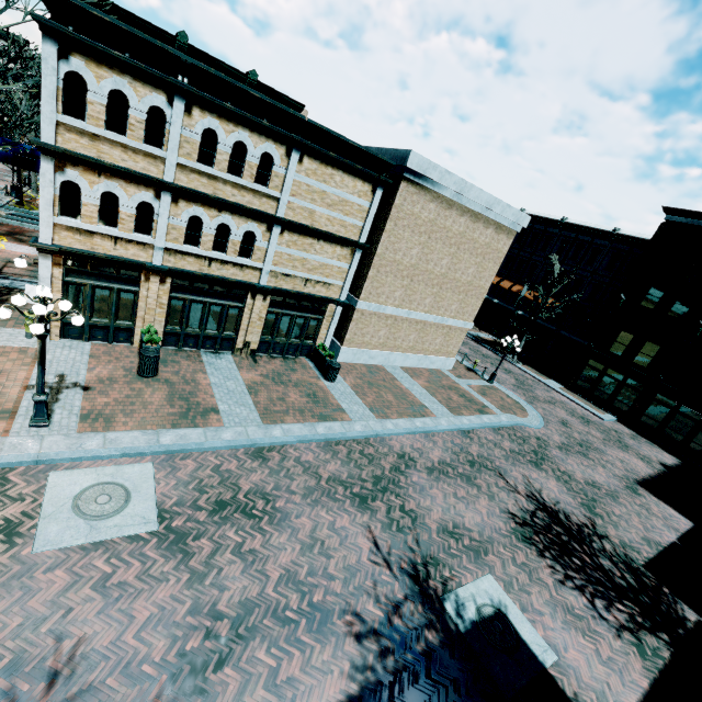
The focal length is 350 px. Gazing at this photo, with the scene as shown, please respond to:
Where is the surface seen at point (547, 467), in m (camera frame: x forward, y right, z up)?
(16.28, 9.13, -5.42)

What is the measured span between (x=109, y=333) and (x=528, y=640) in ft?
52.0

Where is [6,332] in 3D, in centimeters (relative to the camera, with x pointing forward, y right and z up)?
(1170, -1150, 60)

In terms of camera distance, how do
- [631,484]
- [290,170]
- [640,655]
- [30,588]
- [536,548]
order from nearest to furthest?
1. [30,588]
2. [640,655]
3. [536,548]
4. [290,170]
5. [631,484]

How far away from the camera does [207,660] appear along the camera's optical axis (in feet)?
19.5

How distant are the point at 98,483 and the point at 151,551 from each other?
225cm

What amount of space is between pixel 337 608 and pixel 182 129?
1394cm

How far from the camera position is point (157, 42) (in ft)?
31.7

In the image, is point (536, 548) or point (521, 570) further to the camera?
point (536, 548)

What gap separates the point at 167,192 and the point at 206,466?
889cm

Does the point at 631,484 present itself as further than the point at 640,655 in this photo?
Yes

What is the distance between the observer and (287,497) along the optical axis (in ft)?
31.7

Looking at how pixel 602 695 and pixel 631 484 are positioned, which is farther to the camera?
pixel 631 484

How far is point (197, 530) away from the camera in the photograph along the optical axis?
7953 millimetres

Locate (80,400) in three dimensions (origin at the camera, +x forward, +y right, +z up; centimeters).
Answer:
(1009, -777, -143)

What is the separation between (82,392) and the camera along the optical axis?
34.2ft

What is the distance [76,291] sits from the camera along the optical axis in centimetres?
1206

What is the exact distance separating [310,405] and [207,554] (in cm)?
702

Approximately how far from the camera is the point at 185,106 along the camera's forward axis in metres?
10.9

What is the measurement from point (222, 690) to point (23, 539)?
465cm

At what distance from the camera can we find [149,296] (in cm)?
1284

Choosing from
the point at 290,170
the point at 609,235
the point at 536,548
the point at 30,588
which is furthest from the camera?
the point at 609,235

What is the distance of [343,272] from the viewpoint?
53.9 ft
